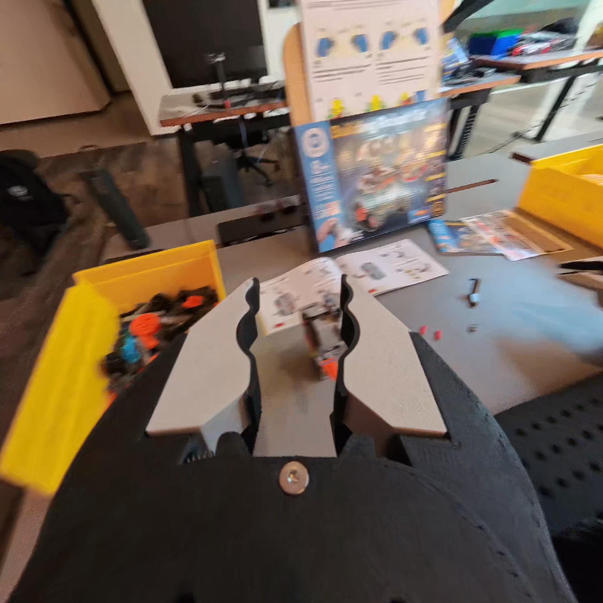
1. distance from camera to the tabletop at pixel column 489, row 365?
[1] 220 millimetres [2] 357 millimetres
[2]
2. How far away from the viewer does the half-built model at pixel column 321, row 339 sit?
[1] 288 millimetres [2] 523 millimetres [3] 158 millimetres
[1]
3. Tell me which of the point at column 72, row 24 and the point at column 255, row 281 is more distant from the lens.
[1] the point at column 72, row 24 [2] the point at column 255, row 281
[1]
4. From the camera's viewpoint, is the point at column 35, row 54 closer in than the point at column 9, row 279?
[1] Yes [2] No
[2]
